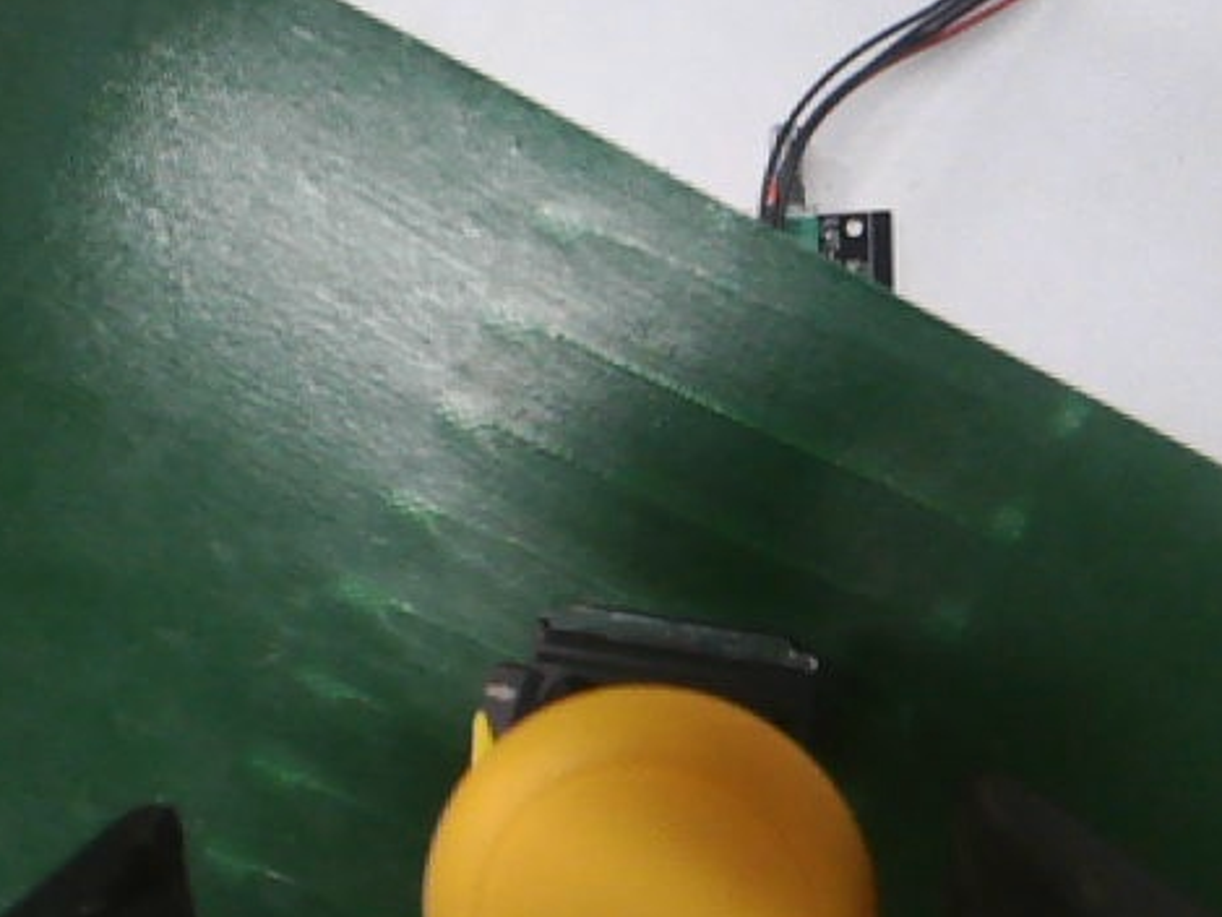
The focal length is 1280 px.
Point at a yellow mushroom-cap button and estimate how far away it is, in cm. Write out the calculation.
Location: (655, 900)
Edge pixels: (426, 915), (874, 915)
Size in the image = 874 − 426 = 448 px
Actual size ≈ 3.9 cm
Depth = focal length × actual size / size in the image = 1280 × 3.9 / 448 = 11.1 cm
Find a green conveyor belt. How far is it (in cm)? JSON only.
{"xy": [209, 358], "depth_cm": 18.3}
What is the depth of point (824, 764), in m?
0.179
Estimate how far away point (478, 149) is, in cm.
17.7
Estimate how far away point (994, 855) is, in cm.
10.4
